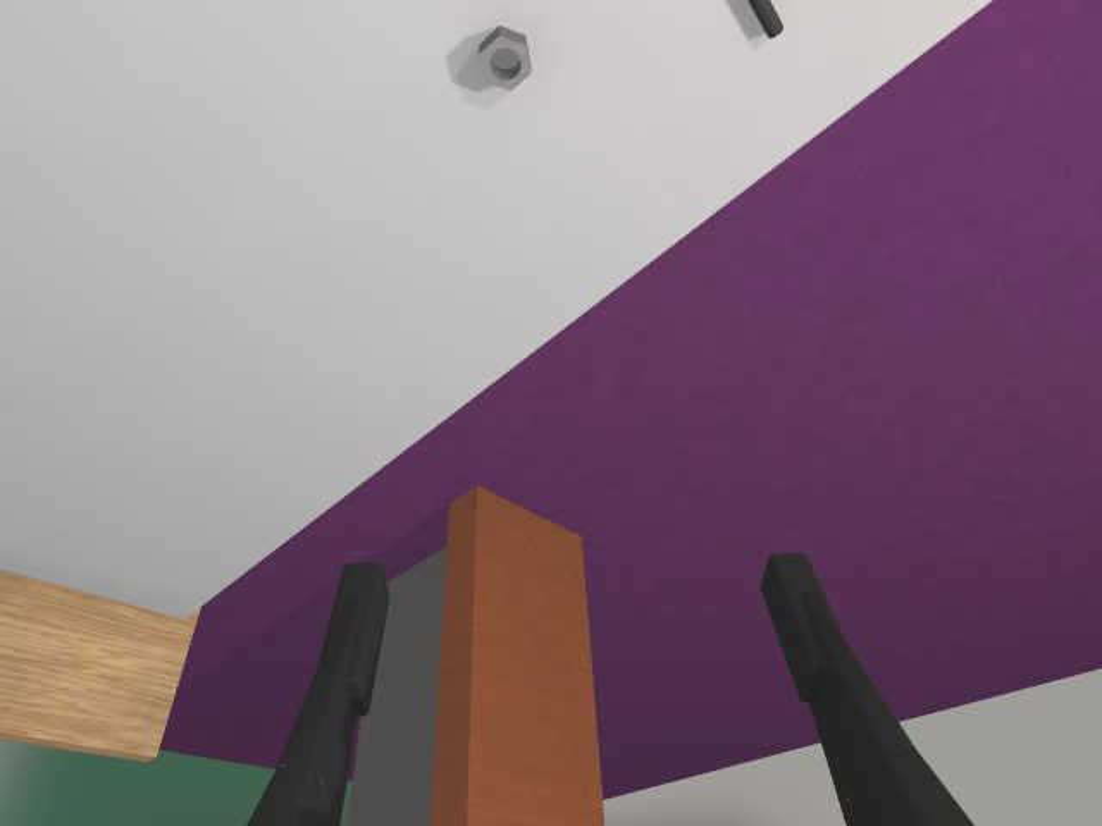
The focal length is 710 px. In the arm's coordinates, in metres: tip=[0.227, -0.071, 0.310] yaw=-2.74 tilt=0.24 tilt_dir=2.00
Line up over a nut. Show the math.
Nut: at (505, 74)
Going straight down, the gripper lands at: (539, 50)
Offset right in the image: about -0.014 m
Offset up in the image: about -0.007 m
Image right, in the arm's axes = (cos(yaw), sin(yaw)) = (cos(-2.74), sin(-2.74)) = (-0.920, -0.391)
Image up, in the arm's axes = (-sin(yaw), cos(yaw)) = (0.391, -0.920)
Move = offset right * image right + offset up * image up = -0.014 * (-0.920, -0.391) + (-0.007) * (0.391, -0.920) = (0.010, 0.012) m
Goal = tip + move = (0.227, -0.071) + (0.010, 0.012) = (0.237, -0.059) m
Distance to move = sqrt(0.010^2 + 0.012^2) = 0.016 m
Lined up to begin with (within 0.02 m)? 0.016 < 0.02, so yes
